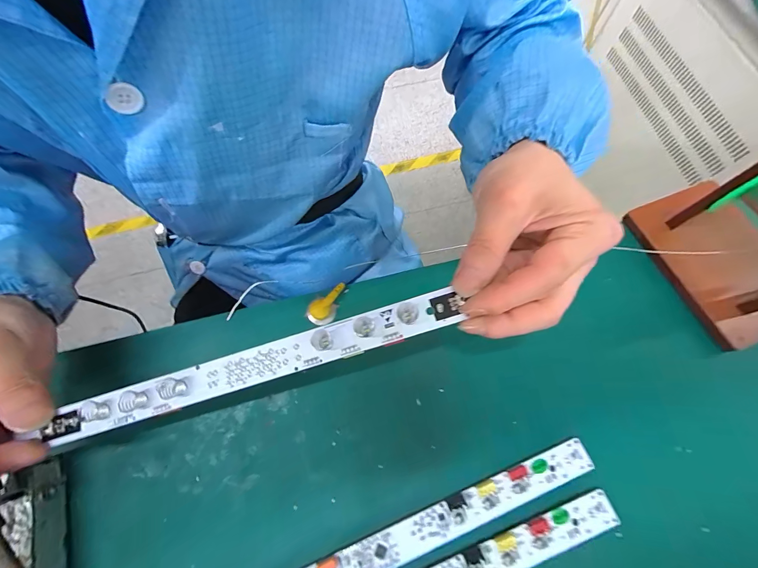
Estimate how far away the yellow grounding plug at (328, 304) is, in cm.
27.9
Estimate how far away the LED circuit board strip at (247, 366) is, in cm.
18.6
